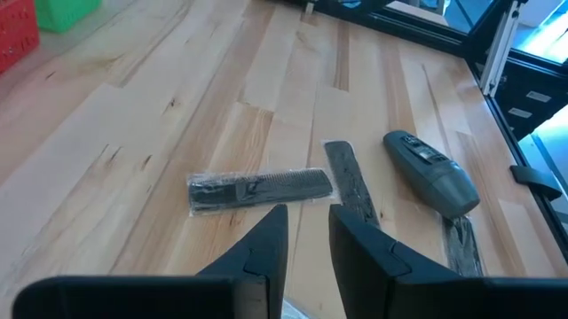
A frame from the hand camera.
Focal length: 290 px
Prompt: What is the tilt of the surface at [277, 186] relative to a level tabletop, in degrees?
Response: 0°

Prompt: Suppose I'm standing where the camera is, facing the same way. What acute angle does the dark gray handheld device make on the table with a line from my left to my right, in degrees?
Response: 66°

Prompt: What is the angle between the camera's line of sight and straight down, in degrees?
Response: 41°

